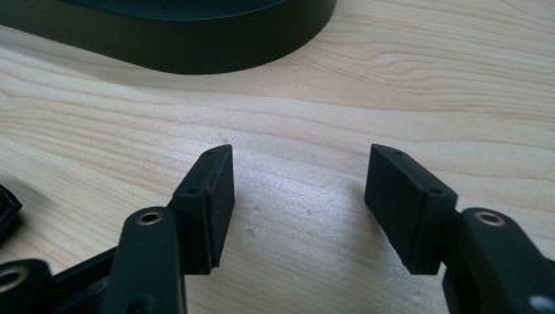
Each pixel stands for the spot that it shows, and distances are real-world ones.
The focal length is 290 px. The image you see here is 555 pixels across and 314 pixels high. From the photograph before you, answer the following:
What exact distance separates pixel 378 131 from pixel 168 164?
9.1cm

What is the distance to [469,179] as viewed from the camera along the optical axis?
11.3cm

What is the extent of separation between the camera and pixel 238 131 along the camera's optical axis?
124mm

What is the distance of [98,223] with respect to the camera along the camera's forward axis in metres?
0.105

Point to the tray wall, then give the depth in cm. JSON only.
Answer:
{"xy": [198, 54], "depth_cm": 12.9}

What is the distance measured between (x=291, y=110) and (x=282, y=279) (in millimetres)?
71

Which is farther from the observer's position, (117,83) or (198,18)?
(117,83)

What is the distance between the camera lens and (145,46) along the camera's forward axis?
0.129 meters

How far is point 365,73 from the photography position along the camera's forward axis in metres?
0.141

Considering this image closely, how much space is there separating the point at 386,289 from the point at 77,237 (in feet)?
0.360

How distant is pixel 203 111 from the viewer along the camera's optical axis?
13.0cm

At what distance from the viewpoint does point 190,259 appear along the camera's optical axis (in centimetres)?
6.9

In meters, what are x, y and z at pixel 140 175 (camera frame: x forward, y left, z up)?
(0.114, 0.055, -0.008)

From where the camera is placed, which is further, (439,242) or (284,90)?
(284,90)

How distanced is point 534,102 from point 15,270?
19.3 cm

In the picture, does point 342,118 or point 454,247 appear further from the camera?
point 342,118

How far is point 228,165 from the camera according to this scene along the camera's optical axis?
0.292ft

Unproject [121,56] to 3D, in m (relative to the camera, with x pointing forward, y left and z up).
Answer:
(0.142, 0.079, 0.050)
